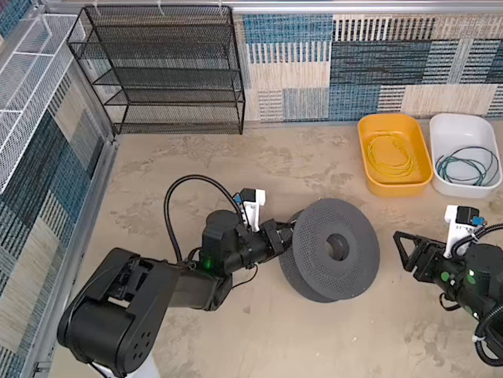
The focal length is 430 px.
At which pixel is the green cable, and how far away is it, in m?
(468, 165), 1.131 m
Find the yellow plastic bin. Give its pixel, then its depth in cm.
(394, 156), 115.0 cm
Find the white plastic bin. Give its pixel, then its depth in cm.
(466, 150), 114.1 cm
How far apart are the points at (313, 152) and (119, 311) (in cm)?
74.9
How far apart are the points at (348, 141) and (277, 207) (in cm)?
29.0
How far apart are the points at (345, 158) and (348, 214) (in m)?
0.29
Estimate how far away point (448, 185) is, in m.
1.01
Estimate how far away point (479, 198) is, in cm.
107.0
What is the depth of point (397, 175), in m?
1.10
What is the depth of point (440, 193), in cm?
106.4
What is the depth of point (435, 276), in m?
0.72
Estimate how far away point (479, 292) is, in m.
0.63
